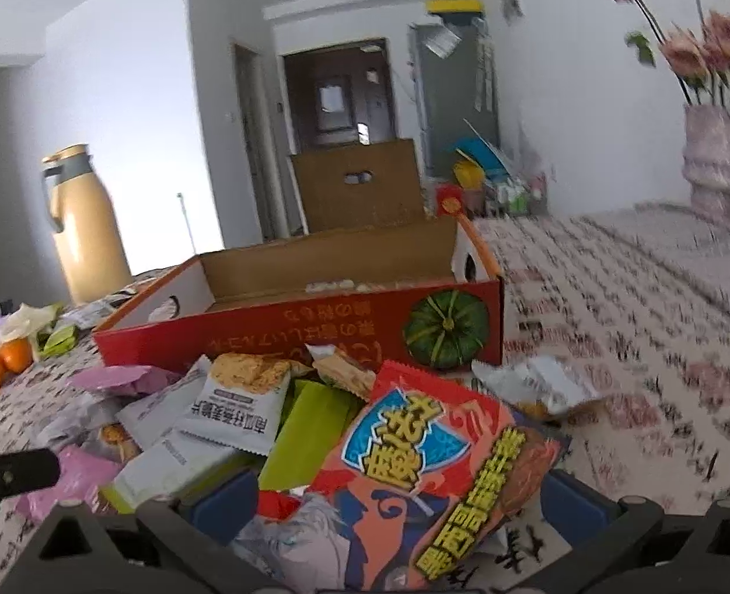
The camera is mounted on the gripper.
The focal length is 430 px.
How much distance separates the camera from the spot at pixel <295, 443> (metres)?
Estimated at 0.205 metres.
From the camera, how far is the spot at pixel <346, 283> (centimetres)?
About 51.1 centimetres from the camera.
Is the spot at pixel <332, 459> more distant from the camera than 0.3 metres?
no
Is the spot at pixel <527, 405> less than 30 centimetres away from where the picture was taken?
yes
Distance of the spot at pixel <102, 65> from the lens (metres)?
2.420 metres or so.
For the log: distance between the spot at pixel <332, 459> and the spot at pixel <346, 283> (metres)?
roughly 0.355 metres
